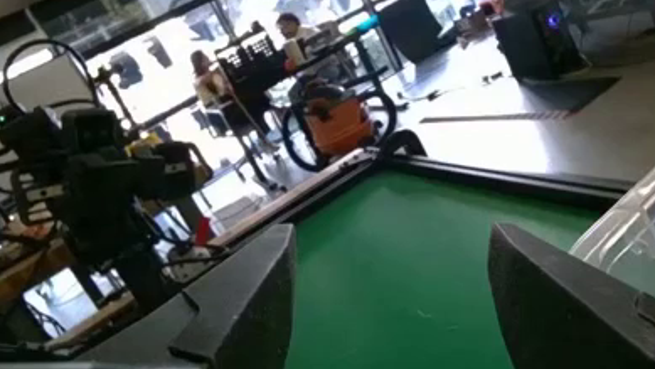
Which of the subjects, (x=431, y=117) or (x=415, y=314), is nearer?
(x=415, y=314)

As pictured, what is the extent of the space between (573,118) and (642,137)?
1.484 ft

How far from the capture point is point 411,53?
373.5 centimetres

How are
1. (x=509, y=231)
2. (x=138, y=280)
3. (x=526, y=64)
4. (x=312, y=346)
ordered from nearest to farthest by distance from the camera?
(x=509, y=231)
(x=312, y=346)
(x=138, y=280)
(x=526, y=64)

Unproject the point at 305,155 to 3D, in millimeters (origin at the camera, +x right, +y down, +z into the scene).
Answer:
(-137, -186, 3541)

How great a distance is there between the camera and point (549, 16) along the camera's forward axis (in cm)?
306.9

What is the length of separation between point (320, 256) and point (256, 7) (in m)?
3.946

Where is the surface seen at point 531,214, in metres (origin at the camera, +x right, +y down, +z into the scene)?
(0.173, 0.026, 0.459)

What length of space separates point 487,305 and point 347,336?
0.109 m

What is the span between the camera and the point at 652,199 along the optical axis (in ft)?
0.613

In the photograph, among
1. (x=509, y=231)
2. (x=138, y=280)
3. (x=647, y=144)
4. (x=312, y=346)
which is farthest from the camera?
(x=647, y=144)

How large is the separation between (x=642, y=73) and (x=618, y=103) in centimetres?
31.5

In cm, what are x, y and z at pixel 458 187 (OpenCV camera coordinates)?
(13.7, 0.3, 56.6)

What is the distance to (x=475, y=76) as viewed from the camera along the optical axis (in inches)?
145.54

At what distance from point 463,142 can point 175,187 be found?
92.63 inches

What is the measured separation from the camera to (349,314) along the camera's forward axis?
449mm

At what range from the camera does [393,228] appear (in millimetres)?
553

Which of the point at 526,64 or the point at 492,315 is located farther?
the point at 526,64

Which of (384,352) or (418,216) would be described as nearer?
(384,352)

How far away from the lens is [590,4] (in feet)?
10.091

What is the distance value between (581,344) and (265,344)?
0.044 metres

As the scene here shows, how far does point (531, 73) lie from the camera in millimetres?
3243

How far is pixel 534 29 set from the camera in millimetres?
3065
